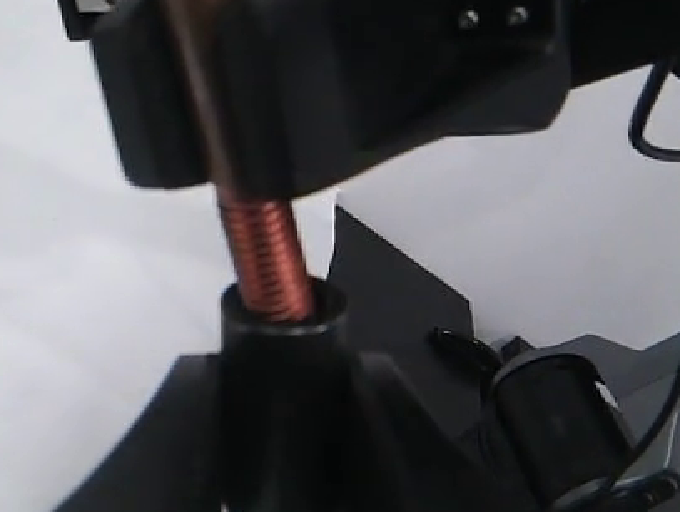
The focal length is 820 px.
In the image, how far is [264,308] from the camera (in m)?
0.105

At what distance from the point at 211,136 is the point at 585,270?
2.331 ft

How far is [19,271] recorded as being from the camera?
470mm

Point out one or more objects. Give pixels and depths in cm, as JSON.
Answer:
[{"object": "black sleeve", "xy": [279, 414], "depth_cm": 10.6}]

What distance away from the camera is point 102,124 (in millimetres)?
612

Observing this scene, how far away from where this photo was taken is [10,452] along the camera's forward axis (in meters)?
0.400

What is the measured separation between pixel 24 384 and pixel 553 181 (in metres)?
0.474

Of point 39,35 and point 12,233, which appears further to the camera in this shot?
point 39,35

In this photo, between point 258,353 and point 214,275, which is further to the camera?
point 214,275

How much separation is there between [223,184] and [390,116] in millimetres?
32

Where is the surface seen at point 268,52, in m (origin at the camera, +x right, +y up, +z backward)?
(-0.008, 0.023, -0.092)

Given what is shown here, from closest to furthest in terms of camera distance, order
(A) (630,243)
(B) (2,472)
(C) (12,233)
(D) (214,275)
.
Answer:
1. (B) (2,472)
2. (C) (12,233)
3. (D) (214,275)
4. (A) (630,243)

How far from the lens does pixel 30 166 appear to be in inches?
20.92

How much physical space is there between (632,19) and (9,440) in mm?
363

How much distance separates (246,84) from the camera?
9.3cm

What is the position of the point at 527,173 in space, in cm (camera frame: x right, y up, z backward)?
(16.0, 7.2, -72.3)

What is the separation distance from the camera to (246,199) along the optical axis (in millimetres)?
99

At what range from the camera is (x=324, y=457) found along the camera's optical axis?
11.1cm
